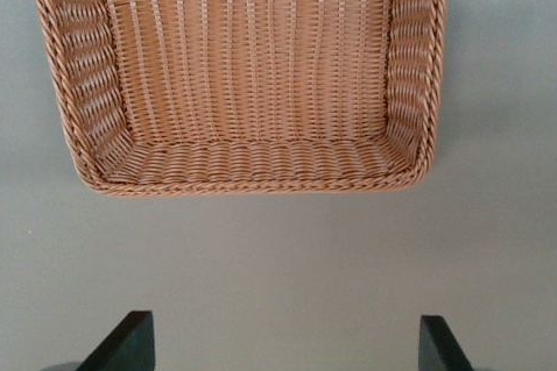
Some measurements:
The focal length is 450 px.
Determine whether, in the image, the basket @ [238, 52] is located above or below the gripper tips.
In the image, the basket @ [238, 52] is above the gripper tips.
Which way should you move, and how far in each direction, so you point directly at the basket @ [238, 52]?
Shift 68 millimeters left and 152 millimeters up.
